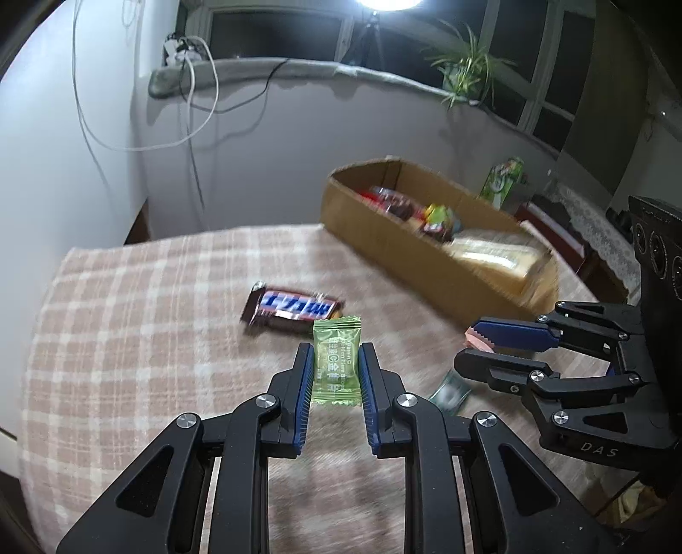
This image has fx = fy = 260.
Question: Does the camera see the spot at (319, 491) at a greater distance than the spot at (218, 375)?
a. No
b. Yes
Answer: a

Question: Can you estimate how far the spot at (319, 491) is from the spot at (342, 93)?
a. 125.8 inches
b. 272.5 inches
c. 58.1 inches
d. 26.8 inches
Answer: d

Question: Which is at a greater distance from the camera, the spot at (500, 147) or the spot at (238, 373)?
a. the spot at (238, 373)
b. the spot at (500, 147)
Answer: b

